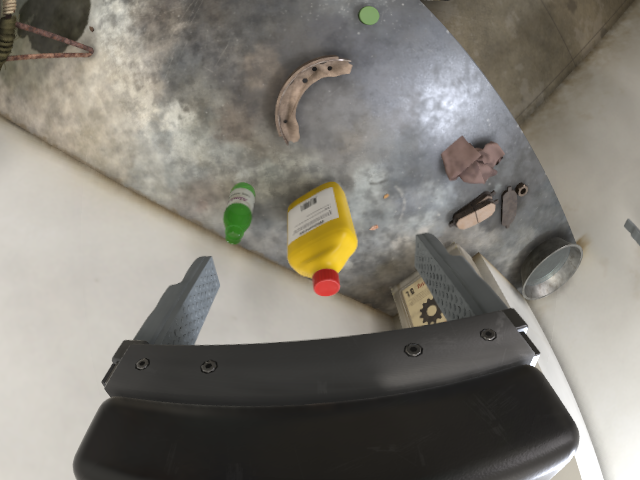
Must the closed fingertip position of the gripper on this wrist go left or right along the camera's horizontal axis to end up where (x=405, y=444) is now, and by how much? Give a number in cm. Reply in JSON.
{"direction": "right", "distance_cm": 1.8}

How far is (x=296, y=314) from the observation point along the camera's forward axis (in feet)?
2.111

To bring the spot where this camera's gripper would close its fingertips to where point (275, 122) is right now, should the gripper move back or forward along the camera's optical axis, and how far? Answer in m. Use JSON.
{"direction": "forward", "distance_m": 0.327}

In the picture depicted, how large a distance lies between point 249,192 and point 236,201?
0.043 metres

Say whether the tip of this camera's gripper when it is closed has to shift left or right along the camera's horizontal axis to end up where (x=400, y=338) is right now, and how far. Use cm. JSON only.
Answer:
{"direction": "right", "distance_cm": 2.3}

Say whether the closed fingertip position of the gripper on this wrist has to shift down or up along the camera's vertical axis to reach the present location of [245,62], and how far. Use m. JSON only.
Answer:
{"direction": "up", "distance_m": 0.293}

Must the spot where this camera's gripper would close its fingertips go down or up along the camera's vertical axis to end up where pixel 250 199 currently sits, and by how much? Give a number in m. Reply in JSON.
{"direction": "up", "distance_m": 0.084}

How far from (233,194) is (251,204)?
0.039 m

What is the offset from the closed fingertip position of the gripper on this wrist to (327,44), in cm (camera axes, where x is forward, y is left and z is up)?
(24.5, -1.5, 31.7)

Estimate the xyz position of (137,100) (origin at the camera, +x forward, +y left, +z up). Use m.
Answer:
(0.427, 0.319, 0.244)

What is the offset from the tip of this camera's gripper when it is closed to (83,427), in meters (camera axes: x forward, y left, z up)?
(0.078, 0.286, -0.218)

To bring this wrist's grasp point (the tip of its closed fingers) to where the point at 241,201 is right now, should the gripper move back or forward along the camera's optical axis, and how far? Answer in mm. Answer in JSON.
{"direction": "forward", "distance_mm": 344}

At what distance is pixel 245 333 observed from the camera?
0.522 m

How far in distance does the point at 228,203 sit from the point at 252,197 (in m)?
0.049

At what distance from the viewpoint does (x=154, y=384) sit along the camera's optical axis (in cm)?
6.2

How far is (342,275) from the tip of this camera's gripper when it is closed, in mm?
600

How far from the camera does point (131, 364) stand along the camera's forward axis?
0.224 ft

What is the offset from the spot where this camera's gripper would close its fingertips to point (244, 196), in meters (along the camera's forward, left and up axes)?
(0.358, 0.130, 0.088)

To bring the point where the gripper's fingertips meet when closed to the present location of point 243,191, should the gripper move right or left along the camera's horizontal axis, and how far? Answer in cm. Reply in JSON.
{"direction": "left", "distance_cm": 13.5}

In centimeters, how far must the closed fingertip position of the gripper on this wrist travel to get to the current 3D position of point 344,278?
60.9
